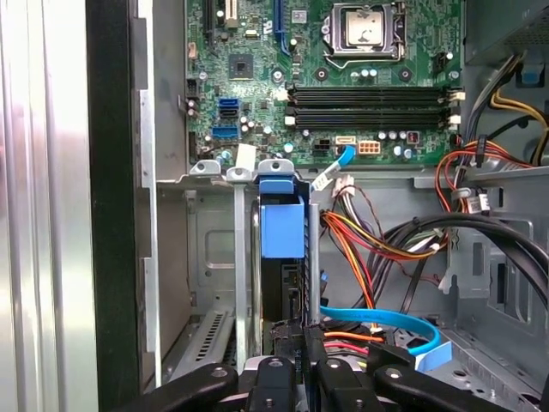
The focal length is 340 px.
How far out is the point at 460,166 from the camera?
0.980 feet

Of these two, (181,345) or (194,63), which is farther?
(194,63)

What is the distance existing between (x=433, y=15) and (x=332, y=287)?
0.270 m

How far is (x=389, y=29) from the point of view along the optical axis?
305 mm

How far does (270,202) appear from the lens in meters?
0.173

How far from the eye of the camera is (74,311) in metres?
0.334

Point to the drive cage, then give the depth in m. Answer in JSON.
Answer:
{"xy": [199, 248], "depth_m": 0.329}

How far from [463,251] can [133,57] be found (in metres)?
0.268

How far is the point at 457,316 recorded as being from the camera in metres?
0.324

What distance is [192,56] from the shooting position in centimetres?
30.6

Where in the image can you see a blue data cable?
(386, 323)

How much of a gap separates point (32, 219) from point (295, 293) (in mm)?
294

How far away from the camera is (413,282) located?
31.5 centimetres

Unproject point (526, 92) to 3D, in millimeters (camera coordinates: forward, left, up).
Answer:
(320, -240, 112)

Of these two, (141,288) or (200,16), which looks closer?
(141,288)

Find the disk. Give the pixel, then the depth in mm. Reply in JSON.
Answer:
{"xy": [281, 229], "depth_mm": 170}

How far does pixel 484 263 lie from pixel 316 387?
22.0cm

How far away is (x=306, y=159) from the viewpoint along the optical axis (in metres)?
0.312

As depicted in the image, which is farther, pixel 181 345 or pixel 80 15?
pixel 80 15

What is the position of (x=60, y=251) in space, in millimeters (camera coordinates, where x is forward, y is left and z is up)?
(332, 211, -40)
